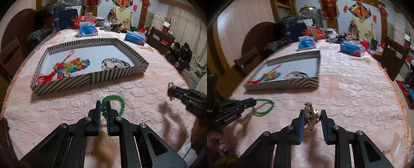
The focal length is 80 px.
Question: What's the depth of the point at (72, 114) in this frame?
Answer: 140 mm

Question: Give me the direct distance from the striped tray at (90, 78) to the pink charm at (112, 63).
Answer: 97 mm

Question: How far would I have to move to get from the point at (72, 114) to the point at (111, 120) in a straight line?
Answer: 95 mm

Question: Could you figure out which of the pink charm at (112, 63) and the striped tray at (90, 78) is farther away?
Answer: the pink charm

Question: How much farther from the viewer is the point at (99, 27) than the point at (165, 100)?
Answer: 450 mm

